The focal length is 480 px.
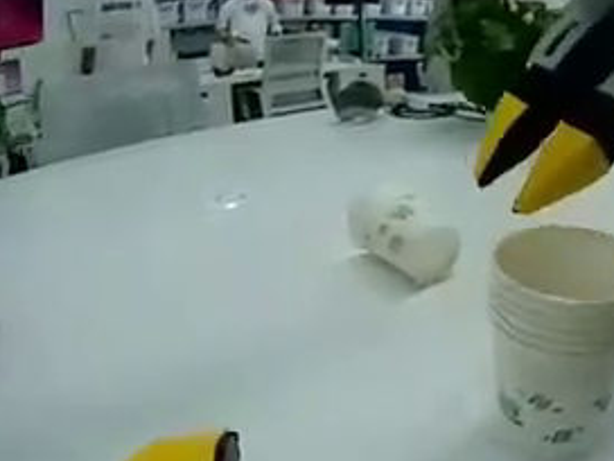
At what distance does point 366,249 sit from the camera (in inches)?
18.44

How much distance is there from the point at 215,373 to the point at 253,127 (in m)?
0.941

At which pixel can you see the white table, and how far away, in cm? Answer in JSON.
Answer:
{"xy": [152, 279], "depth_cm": 45.7}

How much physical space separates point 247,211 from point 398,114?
0.683m

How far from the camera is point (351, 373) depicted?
0.300 metres

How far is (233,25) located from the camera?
13.408 feet

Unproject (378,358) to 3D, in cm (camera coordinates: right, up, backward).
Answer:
(4.5, -8.5, -31.2)

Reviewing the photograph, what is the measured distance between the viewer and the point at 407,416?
25.7 centimetres

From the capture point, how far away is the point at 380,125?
107.2 cm

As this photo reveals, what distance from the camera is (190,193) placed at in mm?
707

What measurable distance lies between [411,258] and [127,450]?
25.8 cm

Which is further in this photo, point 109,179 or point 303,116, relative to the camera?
point 303,116

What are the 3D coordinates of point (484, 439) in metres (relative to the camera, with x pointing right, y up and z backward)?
(0.088, -0.115, -0.229)

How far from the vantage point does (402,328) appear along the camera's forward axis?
0.338m

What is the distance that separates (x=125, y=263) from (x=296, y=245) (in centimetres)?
19.2

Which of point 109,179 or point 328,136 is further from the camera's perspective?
point 328,136

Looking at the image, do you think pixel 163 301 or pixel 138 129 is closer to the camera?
pixel 163 301

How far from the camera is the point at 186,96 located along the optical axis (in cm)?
118.5
